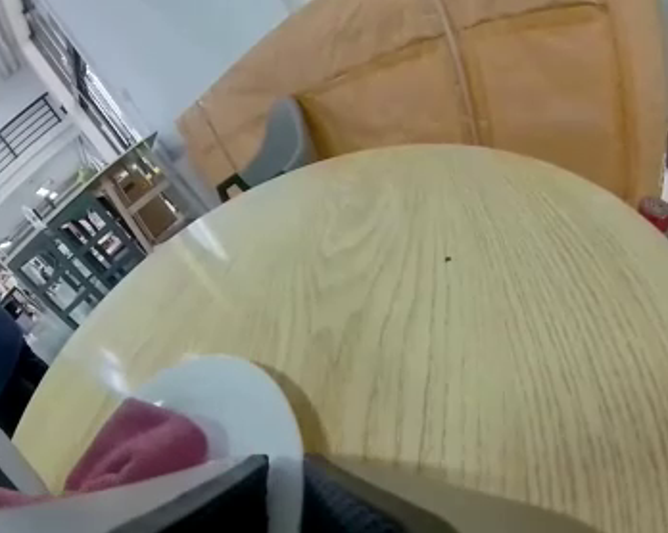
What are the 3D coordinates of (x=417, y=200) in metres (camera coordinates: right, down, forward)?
(0.066, -0.052, 0.228)

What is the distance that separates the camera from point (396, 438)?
0.101 meters

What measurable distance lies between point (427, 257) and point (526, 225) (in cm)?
6.6

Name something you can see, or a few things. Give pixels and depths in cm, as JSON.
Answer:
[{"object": "white plate", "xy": [229, 415], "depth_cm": 12.6}]

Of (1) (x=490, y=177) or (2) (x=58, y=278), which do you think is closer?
(1) (x=490, y=177)

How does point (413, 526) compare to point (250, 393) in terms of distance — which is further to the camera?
point (250, 393)

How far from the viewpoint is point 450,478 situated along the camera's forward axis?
0.273 ft

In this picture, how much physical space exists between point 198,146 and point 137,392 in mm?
1846

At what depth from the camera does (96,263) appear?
1942 millimetres

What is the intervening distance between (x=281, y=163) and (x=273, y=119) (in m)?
0.174

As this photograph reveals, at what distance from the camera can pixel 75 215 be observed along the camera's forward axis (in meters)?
1.734

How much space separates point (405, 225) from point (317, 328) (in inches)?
3.96

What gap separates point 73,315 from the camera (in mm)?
1827

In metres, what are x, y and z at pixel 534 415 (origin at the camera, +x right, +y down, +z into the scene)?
(0.077, 0.051, 0.090)

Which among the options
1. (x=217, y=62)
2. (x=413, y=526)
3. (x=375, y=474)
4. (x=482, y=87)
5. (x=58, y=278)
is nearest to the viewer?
(x=413, y=526)

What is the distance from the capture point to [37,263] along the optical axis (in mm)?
1574

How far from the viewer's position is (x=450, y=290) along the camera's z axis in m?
0.150

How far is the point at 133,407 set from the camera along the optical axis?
0.387 feet
